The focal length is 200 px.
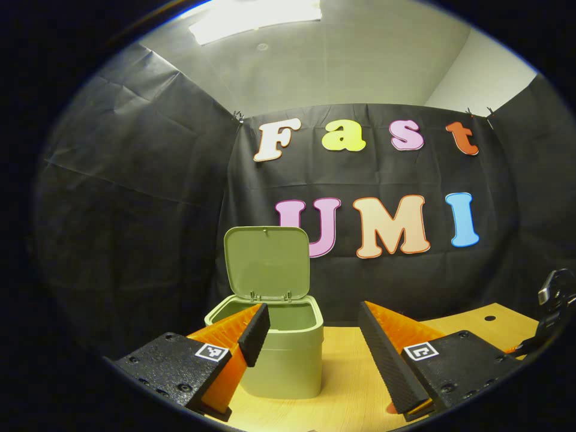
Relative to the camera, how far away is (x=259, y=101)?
197.1cm

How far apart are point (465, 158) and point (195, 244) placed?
1393mm

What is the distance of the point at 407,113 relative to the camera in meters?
0.750

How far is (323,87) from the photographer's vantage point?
1620 mm

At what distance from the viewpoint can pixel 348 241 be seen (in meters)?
0.766

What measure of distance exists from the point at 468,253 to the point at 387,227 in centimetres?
42.7

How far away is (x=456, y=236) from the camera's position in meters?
0.574

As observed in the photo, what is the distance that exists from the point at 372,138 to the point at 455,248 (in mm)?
720

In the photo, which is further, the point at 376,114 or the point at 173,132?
the point at 376,114

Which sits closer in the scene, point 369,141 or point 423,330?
point 423,330

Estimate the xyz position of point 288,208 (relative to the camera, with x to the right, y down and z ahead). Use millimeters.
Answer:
(3, -39, 878)

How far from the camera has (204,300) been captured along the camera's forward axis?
2.602 feet

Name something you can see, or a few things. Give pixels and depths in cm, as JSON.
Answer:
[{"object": "green desktop bin", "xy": [283, 354], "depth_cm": 21.6}]

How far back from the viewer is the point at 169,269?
0.625m

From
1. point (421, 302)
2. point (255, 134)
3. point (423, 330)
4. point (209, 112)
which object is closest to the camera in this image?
point (423, 330)

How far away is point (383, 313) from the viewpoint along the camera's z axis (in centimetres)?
10.5

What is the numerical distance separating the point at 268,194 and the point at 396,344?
2.946 ft

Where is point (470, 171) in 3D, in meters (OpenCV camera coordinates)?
(0.863, -0.257, 0.567)
